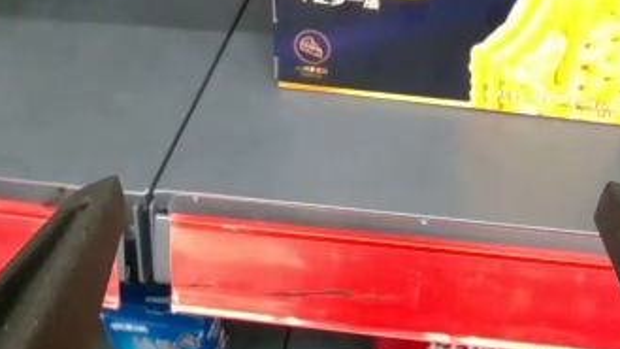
Q1. How far does the camera sit from the spot at x=453, y=206? Reply in plain English.
A1. 9.3 inches from the camera.

Q2. Depth to the spot at x=445, y=72, please. Reply in plain English.
A2. About 11.1 inches.

Q3. What's the distance from my viewpoint to the spot at x=14, y=95? Reply in plain English.
A3. Depth: 12.0 inches.

Q4. Check which of the spot at x=244, y=261 and the spot at x=428, y=87 is farther from the camera. Reply in plain English.
A4. I'd go with the spot at x=428, y=87.

Q5. What's the range from the camera to the spot at x=247, y=265? Reply in plain English.
A5. Depth: 9.4 inches.

Q6. Measure how far the spot at x=445, y=72 and the spot at x=14, y=95 are from each other. Reply in plain English.
A6. 8.2 inches or so.

